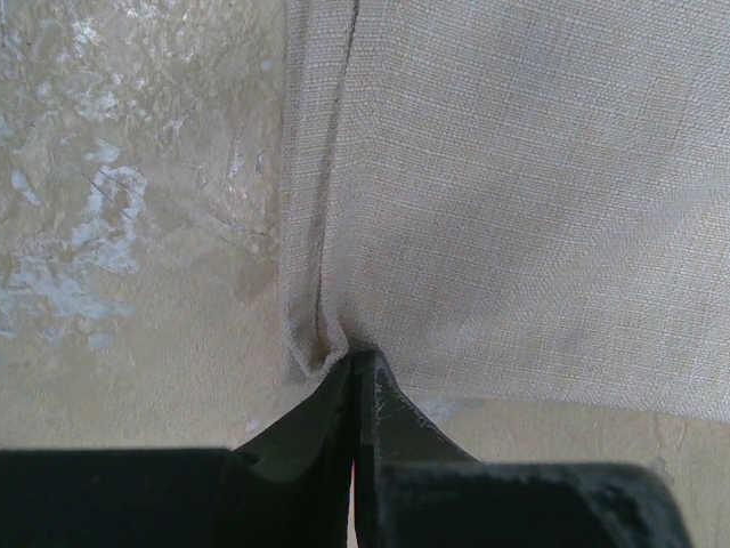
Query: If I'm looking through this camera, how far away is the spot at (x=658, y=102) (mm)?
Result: Approximately 121 mm.
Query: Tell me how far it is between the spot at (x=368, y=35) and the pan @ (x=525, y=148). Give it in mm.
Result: No pan visible.
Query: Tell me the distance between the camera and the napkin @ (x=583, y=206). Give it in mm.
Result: Approximately 132 mm.
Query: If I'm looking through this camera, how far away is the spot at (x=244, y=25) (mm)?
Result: Approximately 115 mm.
